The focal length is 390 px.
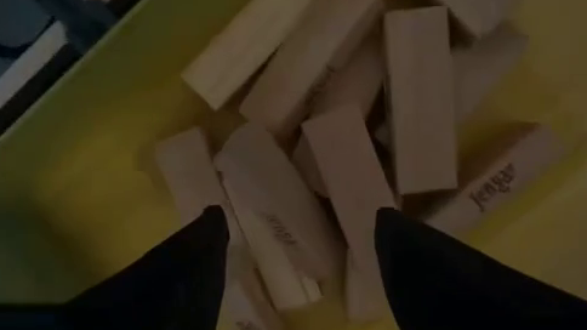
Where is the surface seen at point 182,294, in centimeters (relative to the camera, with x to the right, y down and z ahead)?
(-1.9, 2.2, 6.5)

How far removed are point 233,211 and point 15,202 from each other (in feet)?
0.364

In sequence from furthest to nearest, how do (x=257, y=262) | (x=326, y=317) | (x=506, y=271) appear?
1. (x=326, y=317)
2. (x=257, y=262)
3. (x=506, y=271)

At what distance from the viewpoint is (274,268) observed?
186mm

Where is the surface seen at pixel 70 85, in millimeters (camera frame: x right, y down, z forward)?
(-82, -29, 140)

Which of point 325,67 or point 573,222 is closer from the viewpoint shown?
point 325,67

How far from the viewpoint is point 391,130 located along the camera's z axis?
0.170 metres

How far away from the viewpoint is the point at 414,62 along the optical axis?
162mm

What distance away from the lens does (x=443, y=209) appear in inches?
6.93

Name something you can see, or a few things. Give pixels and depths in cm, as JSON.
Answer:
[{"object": "tan wooden blocks", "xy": [341, 83], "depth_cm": 17.4}]

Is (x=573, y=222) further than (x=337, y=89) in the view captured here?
Yes

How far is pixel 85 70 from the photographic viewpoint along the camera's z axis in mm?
138

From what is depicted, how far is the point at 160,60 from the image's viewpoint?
0.176 m

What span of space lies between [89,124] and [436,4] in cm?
16.8

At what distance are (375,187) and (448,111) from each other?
0.141 ft

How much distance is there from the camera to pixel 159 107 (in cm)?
19.6

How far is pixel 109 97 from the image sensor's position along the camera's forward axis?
0.176 meters

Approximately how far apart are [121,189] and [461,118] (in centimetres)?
17.1
